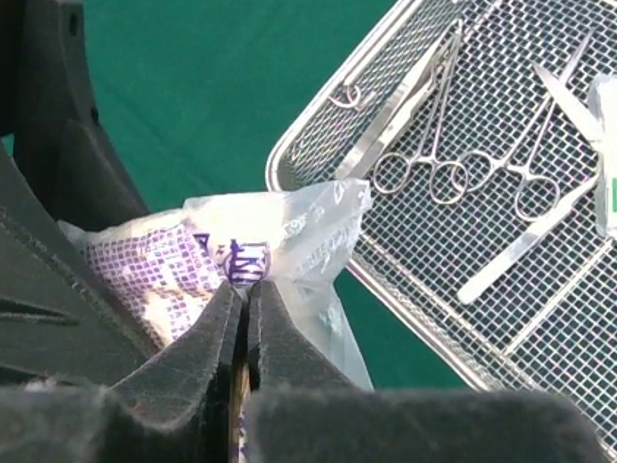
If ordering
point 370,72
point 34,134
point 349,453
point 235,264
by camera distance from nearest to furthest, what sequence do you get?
point 349,453
point 235,264
point 34,134
point 370,72

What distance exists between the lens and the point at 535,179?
350 mm

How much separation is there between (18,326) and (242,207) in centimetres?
6.8

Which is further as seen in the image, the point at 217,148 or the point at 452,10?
the point at 217,148

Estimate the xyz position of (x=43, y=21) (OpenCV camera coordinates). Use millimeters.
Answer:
(-84, -67, 175)

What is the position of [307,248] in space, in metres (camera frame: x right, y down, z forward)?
(-0.001, 0.004, 0.150)

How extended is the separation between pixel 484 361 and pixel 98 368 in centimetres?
25.0

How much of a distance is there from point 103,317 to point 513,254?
0.265 metres

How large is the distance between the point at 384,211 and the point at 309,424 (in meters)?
0.355

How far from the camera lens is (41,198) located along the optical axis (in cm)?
19.1

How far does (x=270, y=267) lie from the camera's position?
145mm

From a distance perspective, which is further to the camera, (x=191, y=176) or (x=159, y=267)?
(x=191, y=176)

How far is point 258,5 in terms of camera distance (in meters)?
0.458

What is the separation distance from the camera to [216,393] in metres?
0.080

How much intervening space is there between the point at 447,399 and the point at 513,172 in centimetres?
34.5

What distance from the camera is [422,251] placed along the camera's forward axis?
368 mm

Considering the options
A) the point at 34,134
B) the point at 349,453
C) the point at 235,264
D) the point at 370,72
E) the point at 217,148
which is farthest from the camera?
the point at 217,148

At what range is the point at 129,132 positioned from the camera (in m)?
0.478

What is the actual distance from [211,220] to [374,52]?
227 mm

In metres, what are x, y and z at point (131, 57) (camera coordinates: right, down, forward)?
(-0.157, -0.154, 0.496)

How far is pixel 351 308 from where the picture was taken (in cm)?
37.9

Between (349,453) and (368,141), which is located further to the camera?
(368,141)

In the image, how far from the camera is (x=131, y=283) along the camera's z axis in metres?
0.154
